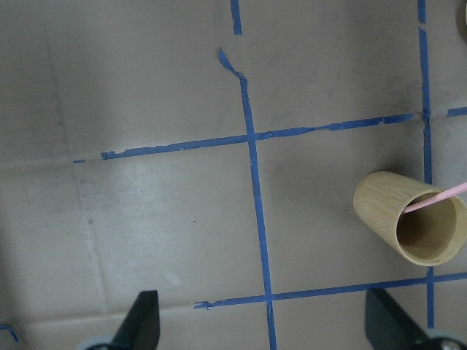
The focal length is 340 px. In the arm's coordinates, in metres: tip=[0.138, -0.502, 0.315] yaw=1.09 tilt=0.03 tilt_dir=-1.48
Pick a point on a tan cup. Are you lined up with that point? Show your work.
Tan cup: pixel (428, 235)
Going straight down, the gripper lands at: (250, 191)
Offset right in the image ≈ 0.210 m
Offset up in the image ≈ -0.042 m
Image right, in the arm's axes = (cos(yaw), sin(yaw)) = (cos(1.09), sin(1.09)) = (0.462, 0.887)
Image up, in the arm's axes = (-sin(yaw), cos(yaw)) = (-0.887, 0.462)
Move = offset right × image right + offset up × image up = 0.210 × (0.462, 0.887) + (-0.042) × (-0.887, 0.462) = (0.134, 0.167) m
New position = tip + move = (0.138, -0.502) + (0.134, 0.167) = (0.272, -0.335) m
Length of the move = √(0.134² + 0.167²) = 0.214 m
Lined up (within 0.02 m)? 0.214 ≥ 0.02, so no
